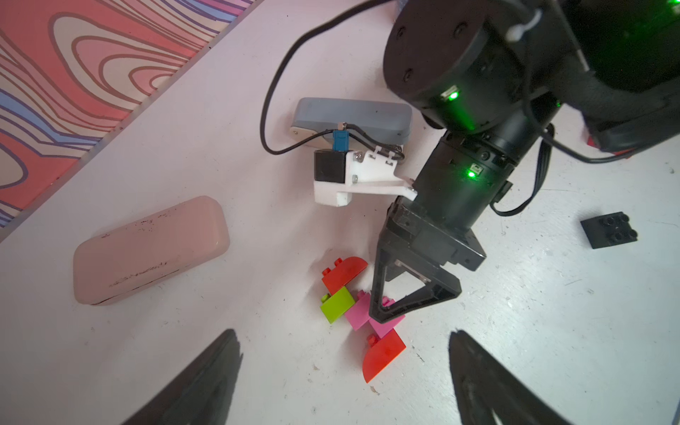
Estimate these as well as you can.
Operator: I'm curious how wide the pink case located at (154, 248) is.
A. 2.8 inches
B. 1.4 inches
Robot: A
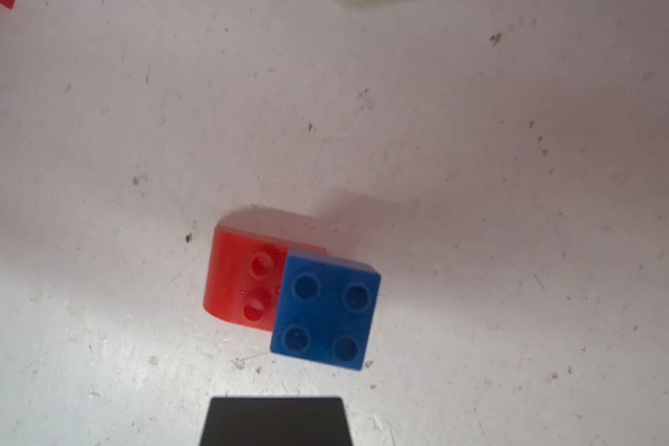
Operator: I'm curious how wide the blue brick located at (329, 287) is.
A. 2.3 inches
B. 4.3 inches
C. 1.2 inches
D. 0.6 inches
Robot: C
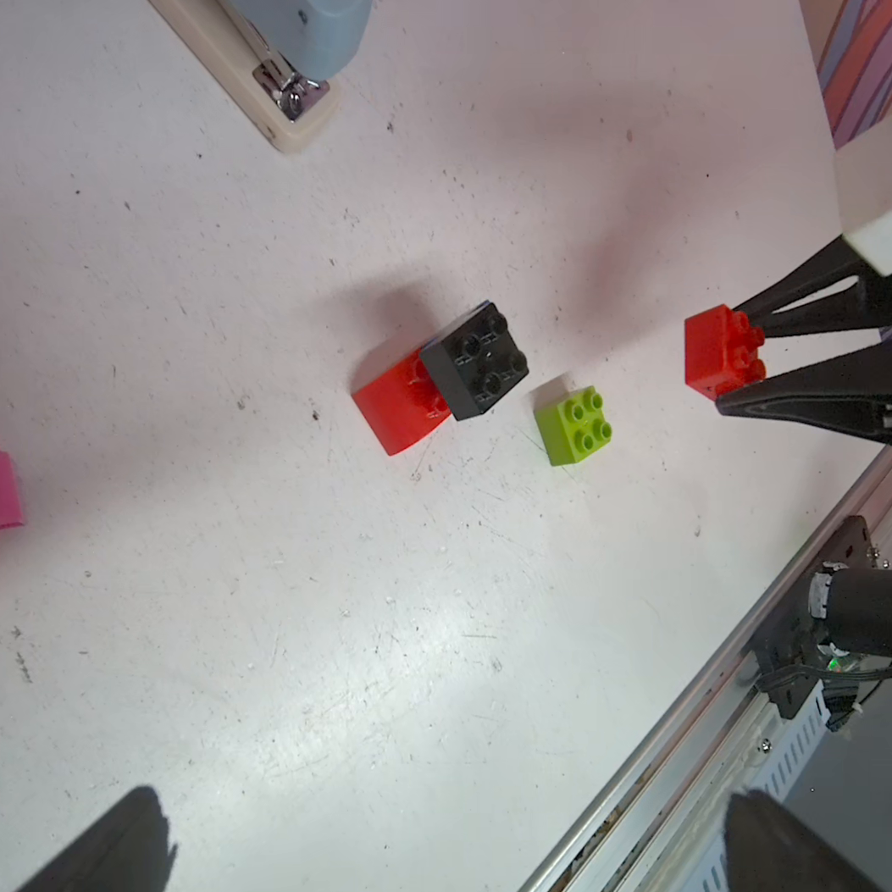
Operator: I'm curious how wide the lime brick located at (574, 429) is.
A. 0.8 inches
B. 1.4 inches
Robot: B
